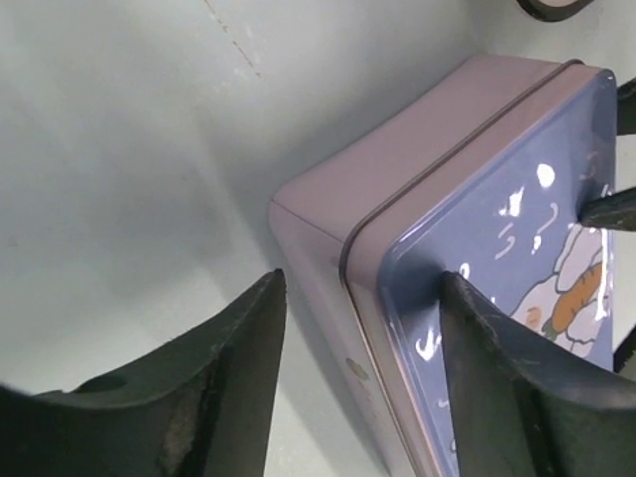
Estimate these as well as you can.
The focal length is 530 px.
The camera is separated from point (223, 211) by 6.2 in.
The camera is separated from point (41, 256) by 5.3 in.
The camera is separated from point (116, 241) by 5.6 in.
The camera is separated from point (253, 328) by 4.2 in.
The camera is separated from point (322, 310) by 7.1 in.
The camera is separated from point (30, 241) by 5.2 in.
